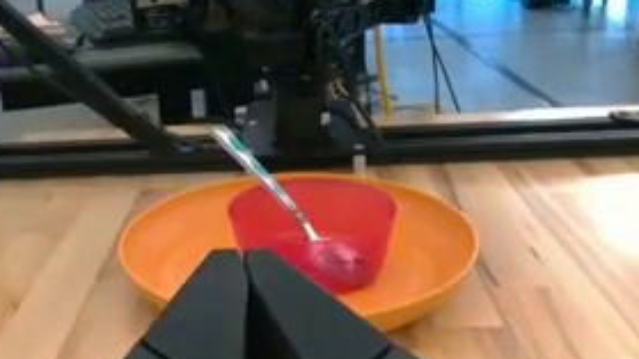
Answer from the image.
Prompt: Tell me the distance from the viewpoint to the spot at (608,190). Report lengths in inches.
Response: Roughly 27.5 in from the viewpoint.

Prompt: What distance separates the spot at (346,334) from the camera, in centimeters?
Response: Its depth is about 8.0 cm.

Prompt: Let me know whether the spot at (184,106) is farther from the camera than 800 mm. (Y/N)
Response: Y

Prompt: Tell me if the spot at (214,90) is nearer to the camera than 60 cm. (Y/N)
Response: N

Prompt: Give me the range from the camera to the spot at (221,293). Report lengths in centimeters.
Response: Around 8.9 cm.

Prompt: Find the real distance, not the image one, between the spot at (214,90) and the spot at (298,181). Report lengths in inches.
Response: About 19.9 in apart.

